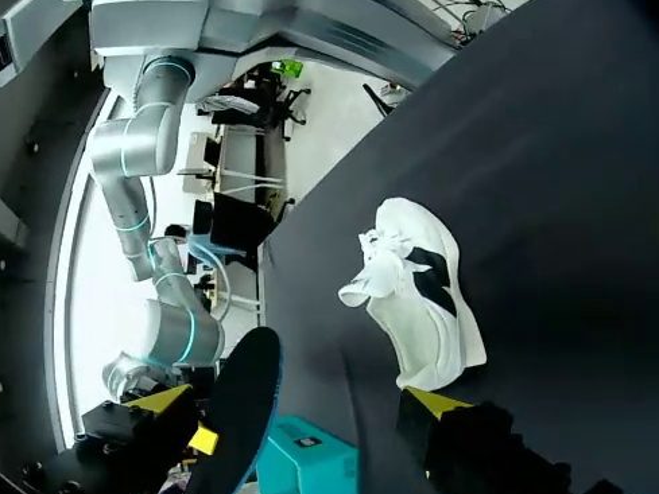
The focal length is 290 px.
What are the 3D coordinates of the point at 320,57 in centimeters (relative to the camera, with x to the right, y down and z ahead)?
(-1.0, -56.3, 70.4)

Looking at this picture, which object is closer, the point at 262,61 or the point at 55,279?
the point at 262,61

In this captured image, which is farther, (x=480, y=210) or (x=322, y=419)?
(x=322, y=419)

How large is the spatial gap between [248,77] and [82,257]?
2.906 metres

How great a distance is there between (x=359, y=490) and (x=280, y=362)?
51.0cm

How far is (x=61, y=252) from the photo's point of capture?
200.4 centimetres

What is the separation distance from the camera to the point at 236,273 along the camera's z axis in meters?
3.141

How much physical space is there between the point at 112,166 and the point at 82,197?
3.487 metres

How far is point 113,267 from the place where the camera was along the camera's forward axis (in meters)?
2.591

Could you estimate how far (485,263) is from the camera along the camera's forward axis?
332 millimetres

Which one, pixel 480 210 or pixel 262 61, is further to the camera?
pixel 262 61

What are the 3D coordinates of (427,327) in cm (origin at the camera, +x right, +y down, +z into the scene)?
(12.3, 9.5, 32.5)

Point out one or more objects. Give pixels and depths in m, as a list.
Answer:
- shoe [415,292]: 0.321 m
- insole [225,452]: 0.176 m

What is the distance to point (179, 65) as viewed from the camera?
1.595 ft

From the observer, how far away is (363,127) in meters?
1.902

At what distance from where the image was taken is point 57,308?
1.839 m

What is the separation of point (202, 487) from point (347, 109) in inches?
92.53

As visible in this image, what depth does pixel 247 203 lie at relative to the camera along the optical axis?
2.424 metres
